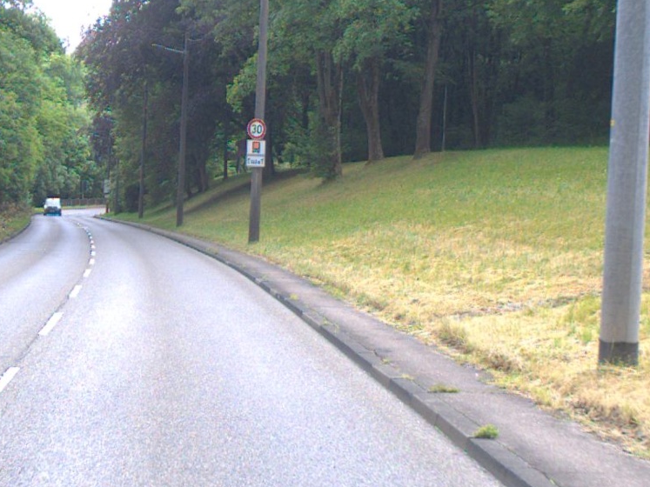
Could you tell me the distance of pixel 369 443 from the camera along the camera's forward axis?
9227 millimetres

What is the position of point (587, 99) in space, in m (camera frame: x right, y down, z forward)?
(12.07, -6.35, 65.84)

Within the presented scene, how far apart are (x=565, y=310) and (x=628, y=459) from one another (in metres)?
7.37

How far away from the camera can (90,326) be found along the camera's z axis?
17.1 m

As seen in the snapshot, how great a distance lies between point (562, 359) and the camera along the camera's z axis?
12.4 metres

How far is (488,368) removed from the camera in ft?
42.1

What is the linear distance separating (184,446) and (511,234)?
745 inches

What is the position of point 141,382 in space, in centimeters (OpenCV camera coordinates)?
(-159, 114, 1208)

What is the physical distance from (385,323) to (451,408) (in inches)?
283

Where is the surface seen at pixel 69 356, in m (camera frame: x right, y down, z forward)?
(-2.54, 1.07, 13.83)

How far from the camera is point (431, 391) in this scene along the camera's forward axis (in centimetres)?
1104

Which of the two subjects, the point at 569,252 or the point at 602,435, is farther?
the point at 569,252

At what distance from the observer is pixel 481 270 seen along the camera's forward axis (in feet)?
70.3

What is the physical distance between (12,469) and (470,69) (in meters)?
71.2

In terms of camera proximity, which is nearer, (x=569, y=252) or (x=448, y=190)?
(x=569, y=252)

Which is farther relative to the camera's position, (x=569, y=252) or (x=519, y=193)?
(x=519, y=193)

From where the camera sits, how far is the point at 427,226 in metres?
33.4

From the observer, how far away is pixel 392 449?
903 centimetres

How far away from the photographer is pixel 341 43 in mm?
54168

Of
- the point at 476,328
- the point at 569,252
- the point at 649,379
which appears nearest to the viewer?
the point at 649,379

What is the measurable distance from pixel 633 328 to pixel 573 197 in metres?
17.5

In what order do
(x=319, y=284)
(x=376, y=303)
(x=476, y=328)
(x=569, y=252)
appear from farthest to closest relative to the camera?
(x=319, y=284) → (x=569, y=252) → (x=376, y=303) → (x=476, y=328)

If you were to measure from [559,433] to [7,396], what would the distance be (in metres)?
4.38
